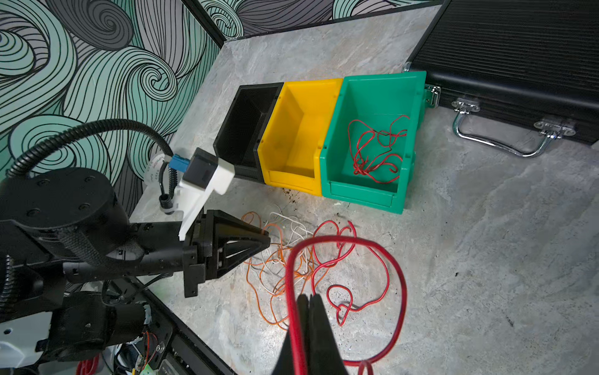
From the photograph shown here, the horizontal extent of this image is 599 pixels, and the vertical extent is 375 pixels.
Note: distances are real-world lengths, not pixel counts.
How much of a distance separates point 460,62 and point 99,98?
0.794 metres

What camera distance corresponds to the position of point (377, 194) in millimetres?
291

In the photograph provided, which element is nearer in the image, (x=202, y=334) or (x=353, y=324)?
(x=353, y=324)

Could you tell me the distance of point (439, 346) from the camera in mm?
244

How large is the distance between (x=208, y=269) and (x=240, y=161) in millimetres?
275

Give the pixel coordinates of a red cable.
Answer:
(337,239)

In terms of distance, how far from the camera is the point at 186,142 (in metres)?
0.614

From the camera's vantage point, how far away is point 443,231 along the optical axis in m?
0.282

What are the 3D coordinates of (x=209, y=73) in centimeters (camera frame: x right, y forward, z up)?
(-33.1, 70.5, 34.8)

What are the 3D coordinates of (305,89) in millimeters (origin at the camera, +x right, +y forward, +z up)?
(-5, 388, 163)

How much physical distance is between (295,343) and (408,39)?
0.515 m

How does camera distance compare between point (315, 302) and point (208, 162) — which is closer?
point (315, 302)

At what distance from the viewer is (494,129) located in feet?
0.981

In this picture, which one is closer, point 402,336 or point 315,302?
point 315,302

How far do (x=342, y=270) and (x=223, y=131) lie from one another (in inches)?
13.24

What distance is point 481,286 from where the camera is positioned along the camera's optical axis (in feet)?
0.812

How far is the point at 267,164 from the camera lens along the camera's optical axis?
1.243ft

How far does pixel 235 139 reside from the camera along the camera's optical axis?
460 mm
